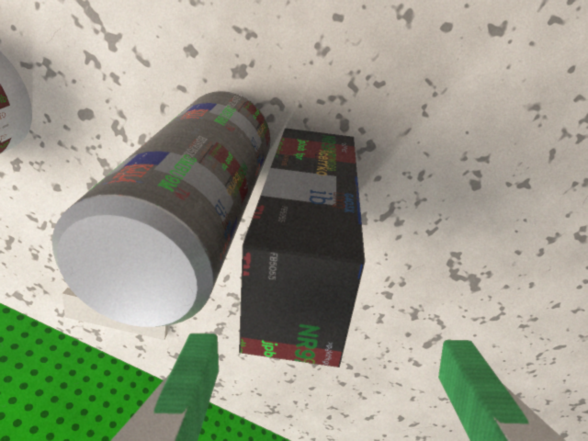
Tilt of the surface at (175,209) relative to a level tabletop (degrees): 90
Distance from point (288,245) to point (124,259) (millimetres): 52
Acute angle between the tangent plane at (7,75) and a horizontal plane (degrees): 89
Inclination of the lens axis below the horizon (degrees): 58
